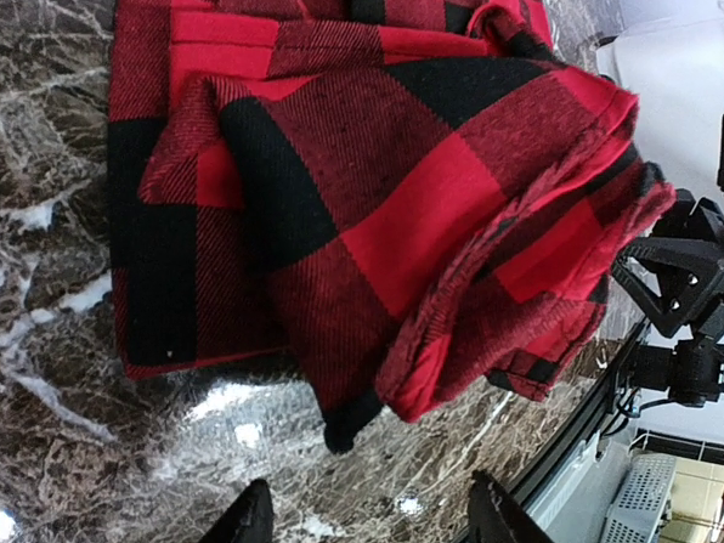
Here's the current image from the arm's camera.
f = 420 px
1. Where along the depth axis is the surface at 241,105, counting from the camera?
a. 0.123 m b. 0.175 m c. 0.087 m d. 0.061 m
c. 0.087 m
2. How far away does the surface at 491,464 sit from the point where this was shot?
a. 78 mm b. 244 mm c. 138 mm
b. 244 mm
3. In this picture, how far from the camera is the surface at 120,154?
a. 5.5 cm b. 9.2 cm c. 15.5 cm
b. 9.2 cm
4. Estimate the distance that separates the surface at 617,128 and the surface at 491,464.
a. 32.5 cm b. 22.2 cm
b. 22.2 cm
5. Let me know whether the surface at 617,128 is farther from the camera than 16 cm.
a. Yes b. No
b. No
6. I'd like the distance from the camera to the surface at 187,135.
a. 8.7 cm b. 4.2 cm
a. 8.7 cm
